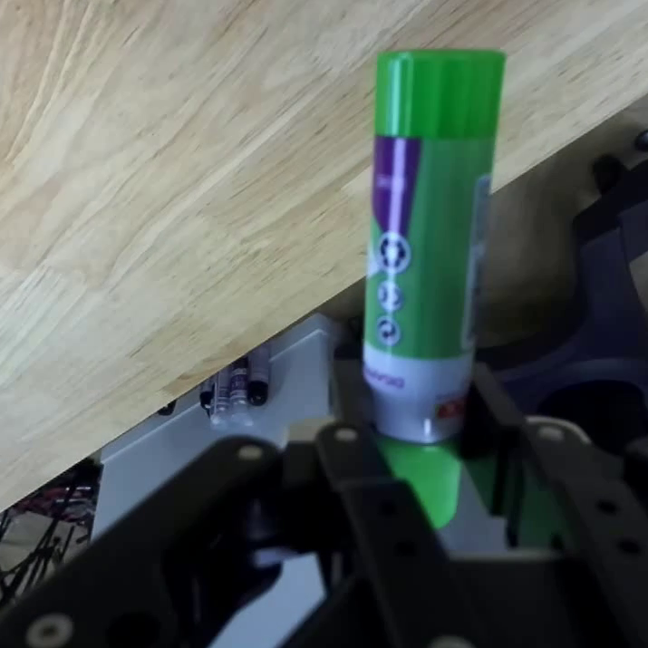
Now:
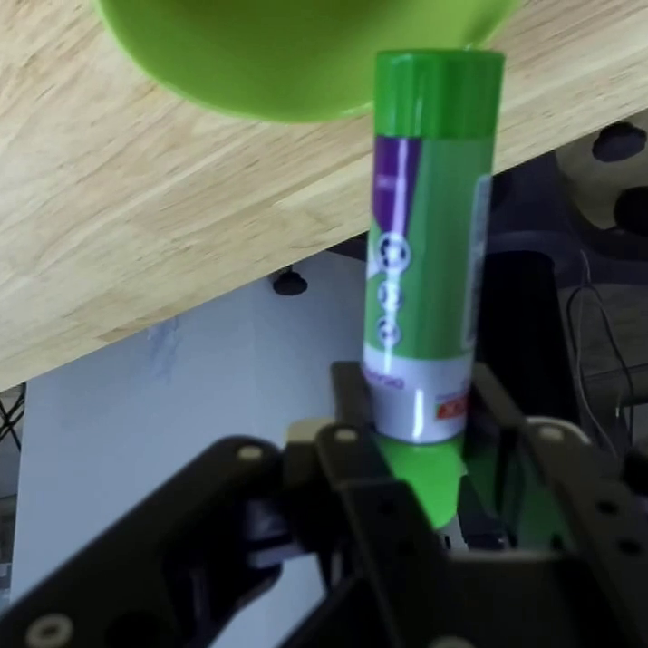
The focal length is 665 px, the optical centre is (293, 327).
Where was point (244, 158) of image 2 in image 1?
[312, 122]
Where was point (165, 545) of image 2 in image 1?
on the gripper
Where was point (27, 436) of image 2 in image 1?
hidden
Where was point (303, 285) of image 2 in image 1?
hidden
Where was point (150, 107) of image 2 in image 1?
[226, 52]
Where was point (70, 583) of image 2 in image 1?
on the gripper
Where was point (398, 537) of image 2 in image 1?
on the gripper
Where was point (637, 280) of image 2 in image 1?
out of view
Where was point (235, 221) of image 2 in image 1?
[303, 213]
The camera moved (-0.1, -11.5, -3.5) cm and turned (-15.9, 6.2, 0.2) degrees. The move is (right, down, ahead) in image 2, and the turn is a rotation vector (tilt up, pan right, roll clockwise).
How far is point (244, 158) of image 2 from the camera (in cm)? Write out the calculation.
Match in image 1: (312, 122)
Lens distortion: small
Without the rotation = (312, 122) rotated by (15.9, -6.2, -0.2) degrees = (236, -107)
Shift in y = -107 - 158 = -265 px
Pixels from centre = -107 - 327 = -434 px
Depth = (focal length · move down - pixels from centre · move ahead) / shift = (665 · (-11.5) - (-434) · (-3.5)) / (-265) = (-7647.5 - 1519) / (-265) = -9166.5 / (-265) = 34.6 cm
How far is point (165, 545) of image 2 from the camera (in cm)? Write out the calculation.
Match in image 1: it moves with the camera, so can't triangulate
Depth ≈ 9.6 cm
